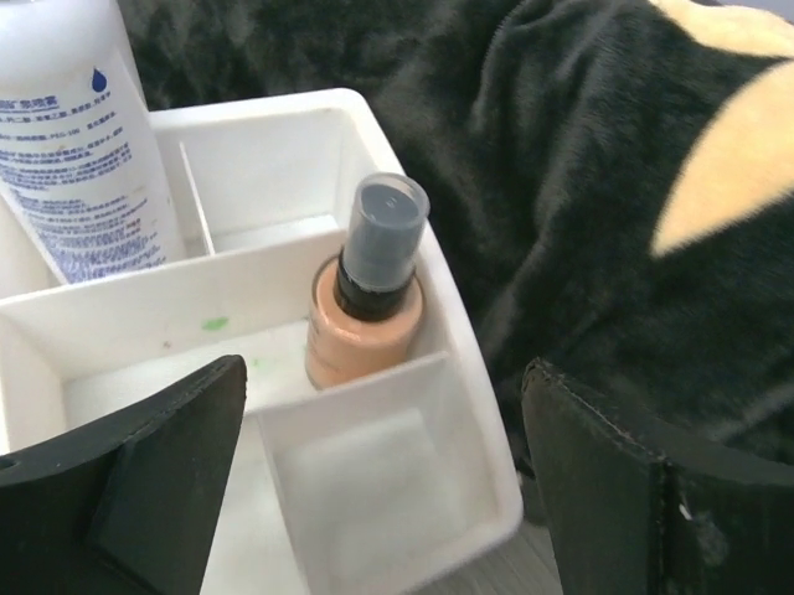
Should the end effector go left or right so it's aligned with the white bottle located at (22, 61)?
Answer: Left.
How far does the arm still need to advance before the fingertips are even with the white bottle located at (22, 61)? Answer in inches. No need to be exact.
Answer: 1 in.
